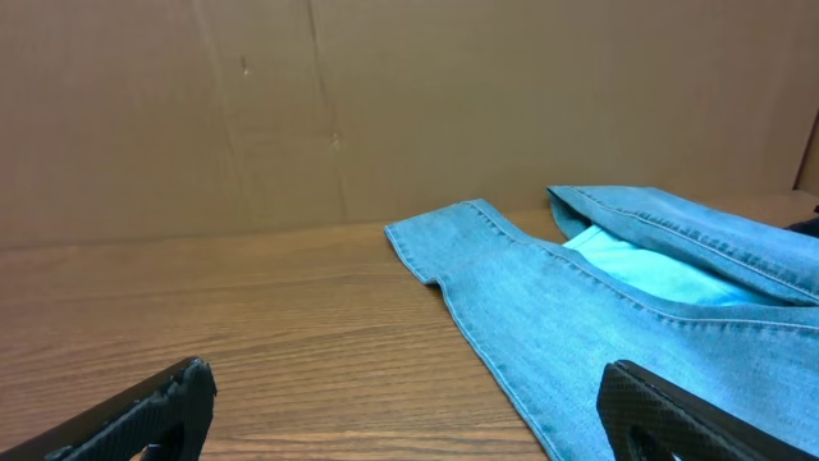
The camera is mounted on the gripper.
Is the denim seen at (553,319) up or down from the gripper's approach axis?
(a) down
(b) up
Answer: a
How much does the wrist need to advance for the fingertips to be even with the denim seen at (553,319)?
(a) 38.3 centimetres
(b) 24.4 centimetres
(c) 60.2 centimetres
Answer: b
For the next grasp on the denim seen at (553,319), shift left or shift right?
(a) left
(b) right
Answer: b
